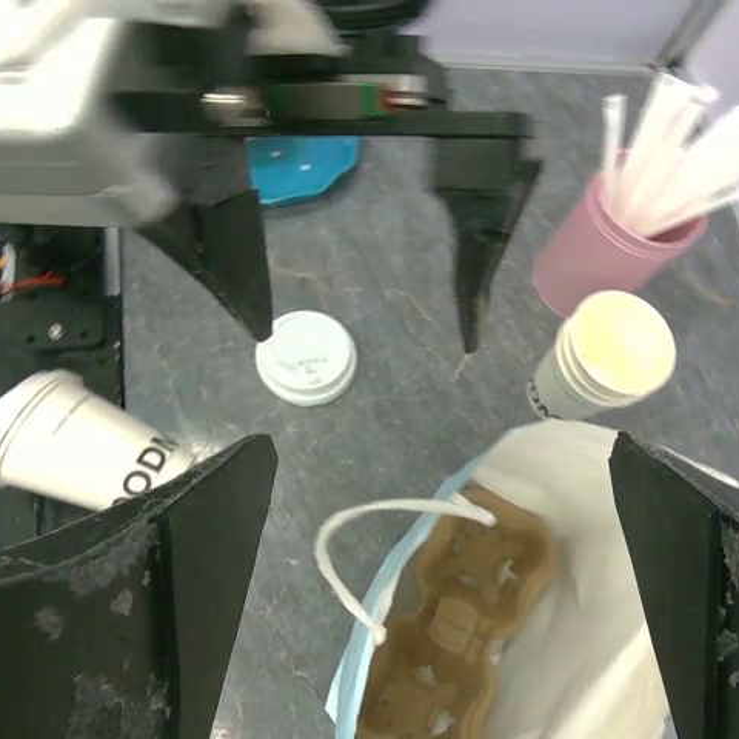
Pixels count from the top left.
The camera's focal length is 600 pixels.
Q: How long is a straight line from the fingertips to the lidless white paper cup at (50, 439)?
A: I estimate 15.0 inches.
Q: Relative to the gripper, is the white lid at (307, 362) on the left?
A: Yes.
Q: Ignoring left-right and up-down, how far ahead of the fingers along the gripper's pointing direction is the white lid at (307, 362)?
A: That'd be 10.9 inches.
